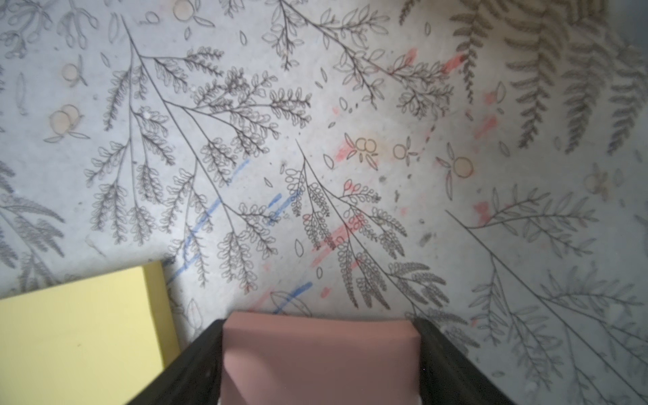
**Question:** Report the depth value at the table seen at [351, 87]. Use centimetres. No need to be exact. Answer in a sentence.
**Answer:** The table seen at [351, 87] lies at roughly 10 centimetres from the camera.

**Question:** Please estimate how far the table seen at [351, 87] lies from the surface at [175, 54]. Use centimetres. No need to be exact. Answer in a sentence.
**Answer:** The Euclidean distance from the table seen at [351, 87] to the surface at [175, 54] measures 8 centimetres.

**Question:** i need the depth for the surface at [249, 340]
Use centimetres. No need to be exact. Answer in a sentence.
**Answer:** From where the picture was taken, the surface at [249, 340] is about 9 centimetres away.

**Question:** From the viewpoint of this shot, is the surface at [57, 208] under 7 centimetres away? Write 1 for yes and 0 for no.
**Answer:** 0

**Question:** I want to know how far the surface at [434, 205] is from the camera. Use centimetres. No need to be exact. Answer in a sentence.
**Answer:** The surface at [434, 205] lies at roughly 10 centimetres from the camera.

**Question:** camera to the surface at [143, 133] distance pls
Use centimetres. No need to be exact. Answer in a sentence.
**Answer:** The distance from the camera to the surface at [143, 133] is 10 centimetres.

